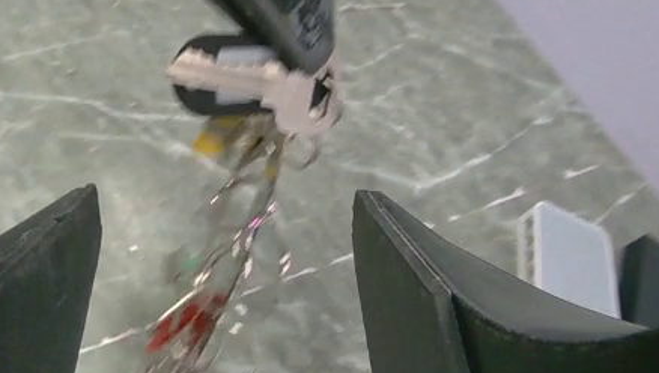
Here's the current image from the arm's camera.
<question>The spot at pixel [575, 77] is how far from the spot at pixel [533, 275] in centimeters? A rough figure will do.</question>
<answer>About 28 centimetres, straight-line.</answer>
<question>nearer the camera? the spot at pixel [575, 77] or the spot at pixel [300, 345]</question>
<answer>I'd say the spot at pixel [300, 345].</answer>
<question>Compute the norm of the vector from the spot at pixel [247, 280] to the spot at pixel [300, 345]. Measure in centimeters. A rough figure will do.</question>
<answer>About 5 centimetres.</answer>
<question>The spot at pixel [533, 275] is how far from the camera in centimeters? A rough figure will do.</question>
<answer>About 51 centimetres from the camera.</answer>
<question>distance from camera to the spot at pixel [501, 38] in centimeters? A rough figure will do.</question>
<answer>It's 70 centimetres away.</answer>
